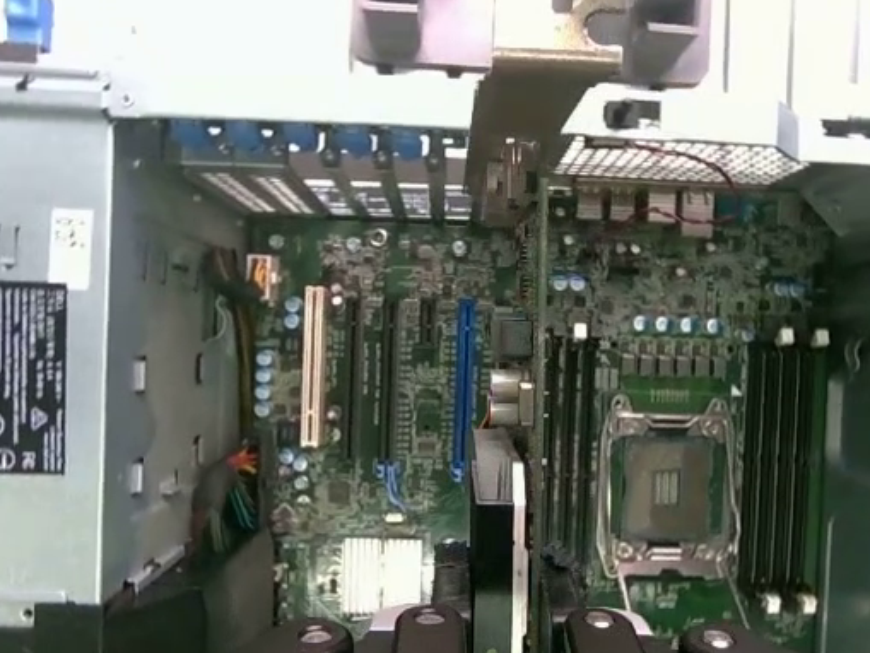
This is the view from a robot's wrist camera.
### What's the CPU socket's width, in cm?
7.8 cm.

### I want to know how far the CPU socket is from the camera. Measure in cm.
37.8 cm.

